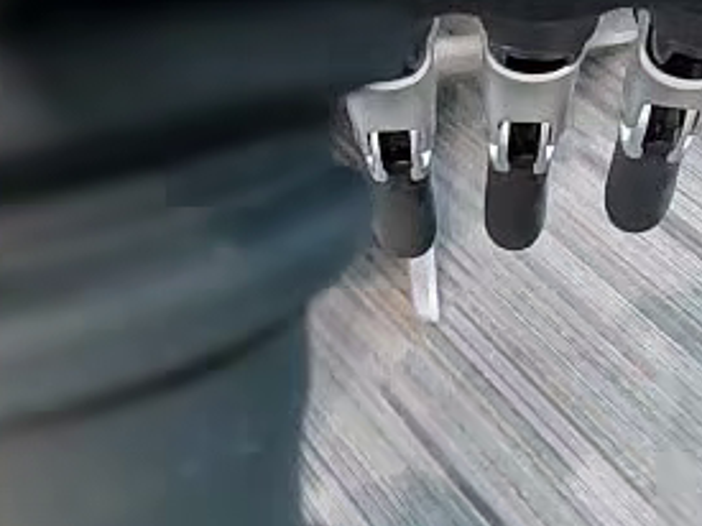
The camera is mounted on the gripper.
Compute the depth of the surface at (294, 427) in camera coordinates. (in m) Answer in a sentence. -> In camera coordinates, the surface at (294, 427) has a depth of 0.072 metres.
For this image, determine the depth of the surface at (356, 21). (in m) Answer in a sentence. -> In this image, the depth of the surface at (356, 21) is roughly 0.062 metres.
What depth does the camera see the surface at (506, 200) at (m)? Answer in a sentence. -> Along the camera's viewing axis, the surface at (506, 200) is 0.178 metres out.
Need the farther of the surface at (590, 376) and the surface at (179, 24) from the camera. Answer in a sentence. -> As for the surface at (590, 376) and the surface at (179, 24), the farther away is the surface at (590, 376).
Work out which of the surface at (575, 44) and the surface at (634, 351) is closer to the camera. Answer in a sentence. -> Looking at the surface at (575, 44) and the surface at (634, 351), the camera sits closer to the surface at (575, 44).
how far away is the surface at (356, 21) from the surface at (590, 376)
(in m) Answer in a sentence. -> The segment joining the surface at (590, 376) and the surface at (356, 21) has a length of 0.600 metres.
